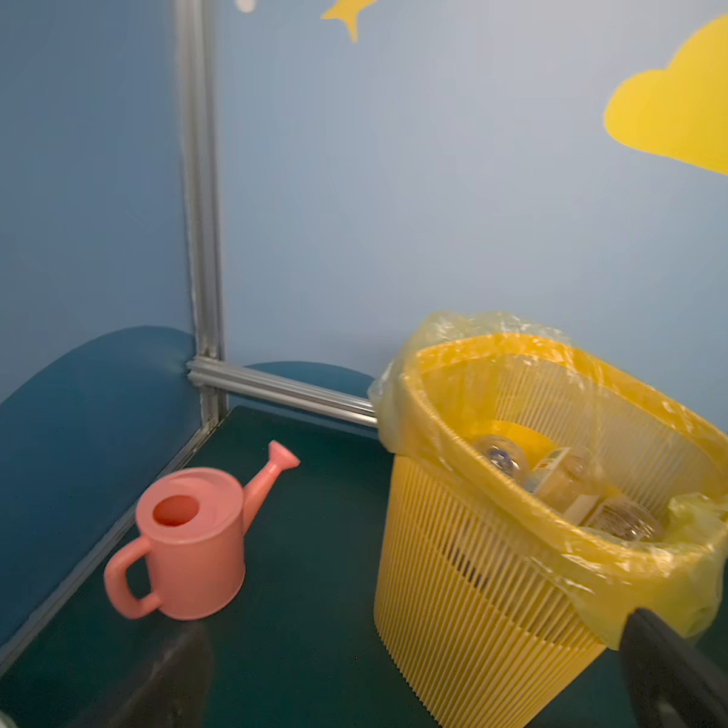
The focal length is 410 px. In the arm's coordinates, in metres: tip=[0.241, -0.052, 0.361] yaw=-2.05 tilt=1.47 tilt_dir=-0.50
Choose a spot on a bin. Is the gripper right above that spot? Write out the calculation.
Bin: pixel (496, 568)
Where the gripper would land: below the image
Gap right in the image ≈ 0.089 m
Gap up in the image ≈ 0.116 m
Image right, in the arm's axes = (cos(yaw), sin(yaw)) = (cos(-2.05), sin(-2.05)) = (-0.461, -0.887)
Image up, in the arm's axes = (-sin(yaw), cos(yaw)) = (0.887, -0.461)
Move = gap right · image right + gap up · image up = 0.089 · (-0.461, -0.887) + 0.116 · (0.887, -0.461) = (0.062, -0.132) m
Goal = tip + move = (0.241, -0.052) + (0.062, -0.132) = (0.303, -0.184) m
Length of the move = √(0.062² + (-0.132)²) = 0.146 m
Lined up (within 0.02 m)? 0.146 ≥ 0.02, so no
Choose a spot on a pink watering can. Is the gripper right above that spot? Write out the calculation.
Pink watering can: pixel (194, 548)
Where the gripper would land: below the image
Gap right in the image ≈ -0.140 m
Gap up in the image ≈ 0.200 m
Image right, in the arm's axes = (cos(yaw), sin(yaw)) = (cos(-2.05), sin(-2.05)) = (-0.461, -0.887)
Image up, in the arm's axes = (-sin(yaw), cos(yaw)) = (0.887, -0.461)
Move = gap right · image right + gap up · image up = -0.140 · (-0.461, -0.887) + 0.200 · (0.887, -0.461) = (0.242, 0.032) m
Goal = tip + move = (0.241, -0.052) + (0.242, 0.032) = (0.483, -0.020) m
Length of the move = √(0.242² + 0.032²) = 0.244 m
Lined up (within 0.02 m)? 0.244 ≥ 0.02, so no
